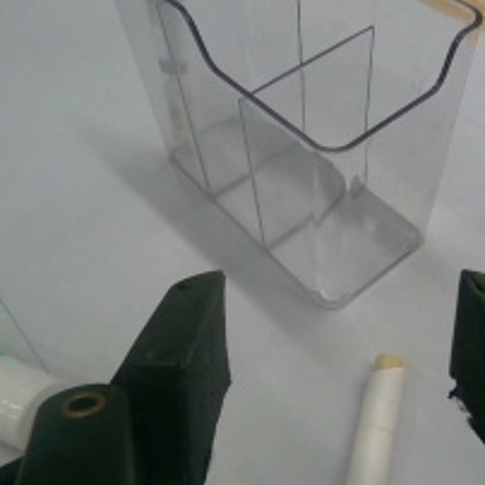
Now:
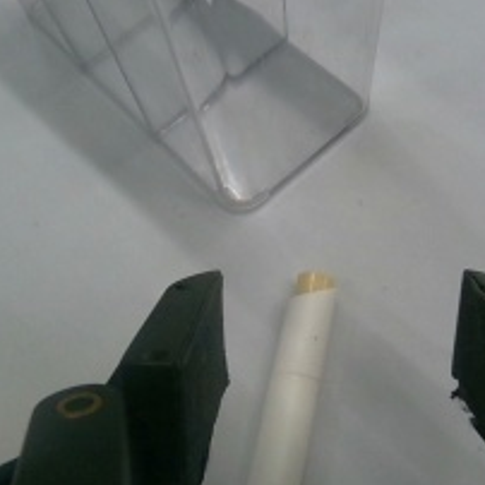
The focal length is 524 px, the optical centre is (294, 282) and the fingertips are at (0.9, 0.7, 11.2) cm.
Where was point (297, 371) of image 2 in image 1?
[377, 426]
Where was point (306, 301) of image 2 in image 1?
[382, 375]
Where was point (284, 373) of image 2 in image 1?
[367, 428]
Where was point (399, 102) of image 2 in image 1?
[448, 235]
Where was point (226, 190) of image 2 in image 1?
[319, 292]
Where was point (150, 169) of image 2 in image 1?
[261, 274]
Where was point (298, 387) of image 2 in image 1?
[377, 439]
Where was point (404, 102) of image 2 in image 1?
[452, 235]
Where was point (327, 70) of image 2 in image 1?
[396, 211]
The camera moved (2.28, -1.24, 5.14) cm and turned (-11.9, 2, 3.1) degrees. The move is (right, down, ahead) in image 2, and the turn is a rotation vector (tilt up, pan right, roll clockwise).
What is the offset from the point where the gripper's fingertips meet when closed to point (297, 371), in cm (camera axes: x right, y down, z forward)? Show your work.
Same point in image 1: (377, 426)
Lens distortion: small
Corrected for the turn = (377, 426) rotated by (11.9, -2, -3.1) degrees = (360, 309)
Disparity in x = 360 - 297 = 63 px
Pixels from centre = 360 - 294 = 66 px
Depth = (focal length × move right - pixels from centre × move ahead) / disparity = (524 × 2.28 - 66 × 5.14) / 63 = (1194.72 - 339.24) / 63 = 855.48 / 63 = 13.6 cm
Right of the camera = (x - centre x) × depth / focal length = (297 - 294) × 13.6 / 524 = 0.1 cm
Down from the camera = (y - centre y) × depth / focal length = (371 - 282) × 13.6 / 524 = 2.3 cm
Offset = (right, down, depth) - fingertips = (0.1, 2.3, 13.6) - (0.9, 0.7, 11.2) = (-0.8, 1.6, 2.4) cm
Between the fingers? no
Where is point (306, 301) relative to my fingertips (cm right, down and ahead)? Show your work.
Same point in image 1: (382, 375)
Lens distortion: small
Corrected for the turn = (382, 375) rotated by (11.9, -2, -3.1) degrees = (364, 261)
Disparity in x = 364 - 306 = 58 px
Pixels from centre = 364 - 294 = 70 px
Depth = (focal length × move right - pixels from centre × move ahead) / disparity = (524 × 2.28 - 70 × 5.14) / 58 = (1194.72 - 359.8) / 58 = 834.92 / 58 = 14.4 cm
Right of the camera = (x - centre x) × depth / focal length = (306 - 294) × 14.4 / 524 = 0.3 cm
Down from the camera = (y - centre y) × depth / focal length = (301 - 282) × 14.4 / 524 = 0.5 cm
Offset = (right, down, depth) - fingertips = (0.3, 0.5, 14.4) - (0.9, 0.7, 11.2) = (-0.6, -0.2, 3.2) cm
Between the fingers? no
